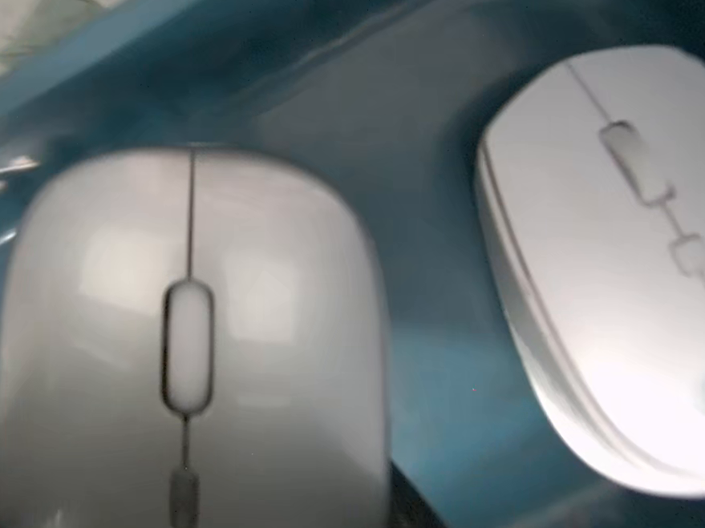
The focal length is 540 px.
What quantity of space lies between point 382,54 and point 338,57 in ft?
0.04

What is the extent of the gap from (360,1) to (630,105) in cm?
6.1

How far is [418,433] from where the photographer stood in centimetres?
15.9

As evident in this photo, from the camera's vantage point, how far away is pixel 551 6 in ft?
0.47

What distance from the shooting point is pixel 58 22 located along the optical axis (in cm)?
11.7

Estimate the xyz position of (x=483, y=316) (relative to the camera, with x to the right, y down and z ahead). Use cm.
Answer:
(3.0, 1.1, 15.5)

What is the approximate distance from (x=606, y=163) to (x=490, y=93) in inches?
1.12

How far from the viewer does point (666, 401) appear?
0.14 metres

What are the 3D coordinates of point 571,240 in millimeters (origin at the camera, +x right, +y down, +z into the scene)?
(43, -6, 132)

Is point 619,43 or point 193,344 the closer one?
point 193,344

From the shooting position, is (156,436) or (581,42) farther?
(581,42)

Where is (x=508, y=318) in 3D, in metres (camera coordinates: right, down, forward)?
(0.036, 0.011, 0.156)

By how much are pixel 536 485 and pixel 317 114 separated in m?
0.11

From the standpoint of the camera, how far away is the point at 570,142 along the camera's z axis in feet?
0.44

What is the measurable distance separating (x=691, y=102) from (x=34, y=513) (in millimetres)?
145

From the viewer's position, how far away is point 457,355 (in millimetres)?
156

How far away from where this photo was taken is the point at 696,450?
138 mm

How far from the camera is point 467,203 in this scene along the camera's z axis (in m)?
0.15

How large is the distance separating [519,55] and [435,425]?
90 millimetres

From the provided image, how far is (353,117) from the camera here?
0.454 feet
